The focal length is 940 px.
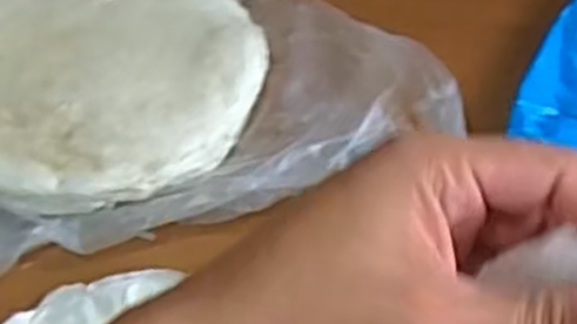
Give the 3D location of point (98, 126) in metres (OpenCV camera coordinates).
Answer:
(-0.105, -0.020, 0.510)

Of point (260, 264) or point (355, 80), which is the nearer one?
point (260, 264)

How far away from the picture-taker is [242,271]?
27.2cm

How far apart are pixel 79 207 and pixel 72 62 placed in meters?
0.098

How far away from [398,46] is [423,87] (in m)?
0.031

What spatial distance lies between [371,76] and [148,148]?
0.429 ft

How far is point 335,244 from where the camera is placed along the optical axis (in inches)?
10.56

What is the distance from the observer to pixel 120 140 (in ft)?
1.657

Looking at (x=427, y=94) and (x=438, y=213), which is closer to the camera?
(x=438, y=213)

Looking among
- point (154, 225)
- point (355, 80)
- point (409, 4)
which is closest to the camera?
point (154, 225)

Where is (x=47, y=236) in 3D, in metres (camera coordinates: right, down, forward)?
(-0.126, 0.039, 0.482)

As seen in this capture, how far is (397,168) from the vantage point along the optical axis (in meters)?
0.280

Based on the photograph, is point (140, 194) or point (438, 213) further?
point (140, 194)

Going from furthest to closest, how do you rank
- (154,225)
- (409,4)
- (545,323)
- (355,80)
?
(409,4) > (355,80) > (154,225) > (545,323)

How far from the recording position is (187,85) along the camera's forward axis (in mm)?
534

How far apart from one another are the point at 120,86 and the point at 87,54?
0.115 feet

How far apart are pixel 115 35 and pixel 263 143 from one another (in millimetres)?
117

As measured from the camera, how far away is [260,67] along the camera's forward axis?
54.1cm

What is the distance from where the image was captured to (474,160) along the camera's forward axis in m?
0.282

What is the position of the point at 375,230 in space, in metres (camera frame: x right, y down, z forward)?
(0.024, 0.019, 0.271)

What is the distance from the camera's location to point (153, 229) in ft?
1.578

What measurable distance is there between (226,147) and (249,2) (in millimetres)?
116

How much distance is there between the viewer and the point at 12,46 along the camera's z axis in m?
0.549
